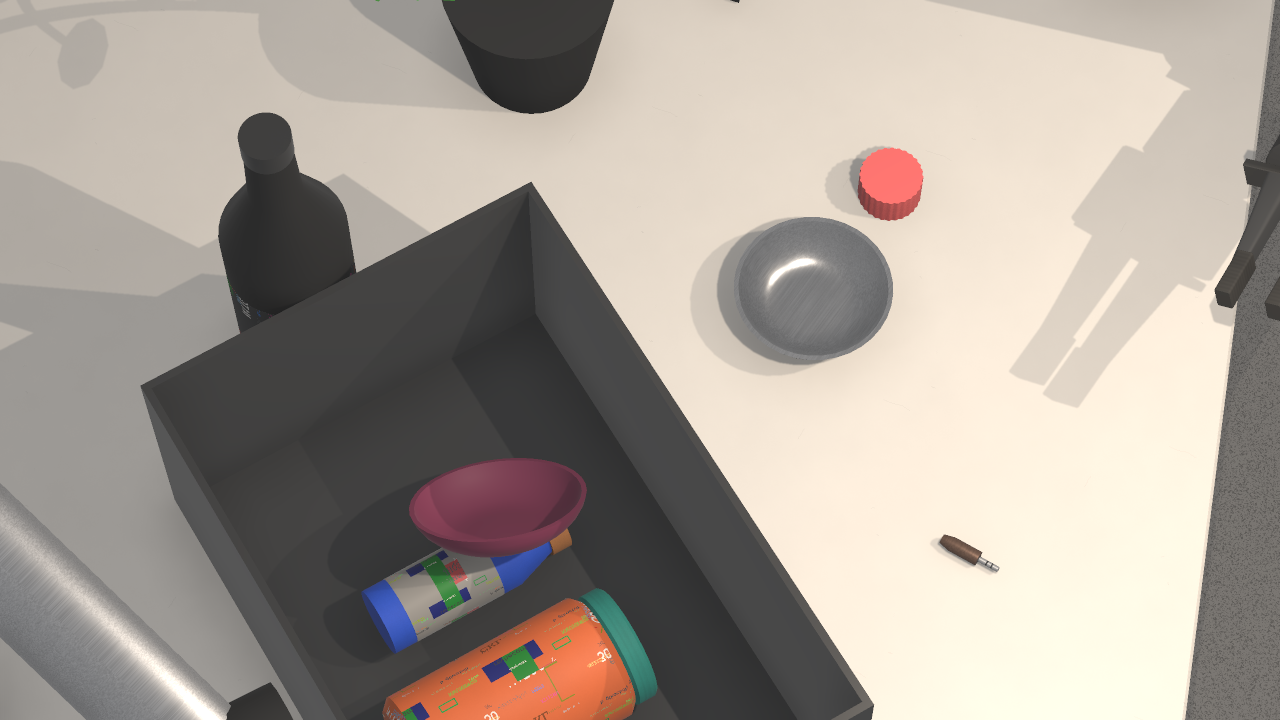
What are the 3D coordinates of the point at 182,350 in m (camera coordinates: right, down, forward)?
(-0.288, -0.006, 2.280)

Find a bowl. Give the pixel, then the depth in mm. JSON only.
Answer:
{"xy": [498, 506], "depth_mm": 2197}

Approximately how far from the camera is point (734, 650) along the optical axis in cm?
219.2

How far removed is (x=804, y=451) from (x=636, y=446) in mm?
113

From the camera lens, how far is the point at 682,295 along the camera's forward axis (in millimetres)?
2296

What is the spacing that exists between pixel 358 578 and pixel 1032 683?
415 millimetres

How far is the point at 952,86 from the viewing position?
92.91 inches

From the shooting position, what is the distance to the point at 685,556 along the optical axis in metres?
2.218

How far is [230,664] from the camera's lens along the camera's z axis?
86.27 inches

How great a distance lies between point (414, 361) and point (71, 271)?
23.6 cm

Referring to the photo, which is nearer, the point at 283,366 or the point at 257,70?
the point at 283,366

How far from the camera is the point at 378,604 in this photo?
215.9 centimetres

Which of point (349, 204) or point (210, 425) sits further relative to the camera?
point (349, 204)

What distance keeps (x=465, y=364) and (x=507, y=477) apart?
0.328ft

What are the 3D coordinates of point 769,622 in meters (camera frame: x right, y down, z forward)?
(0.076, 0.153, 2.114)

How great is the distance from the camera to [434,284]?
217.2 centimetres

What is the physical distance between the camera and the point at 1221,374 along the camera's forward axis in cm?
227.3
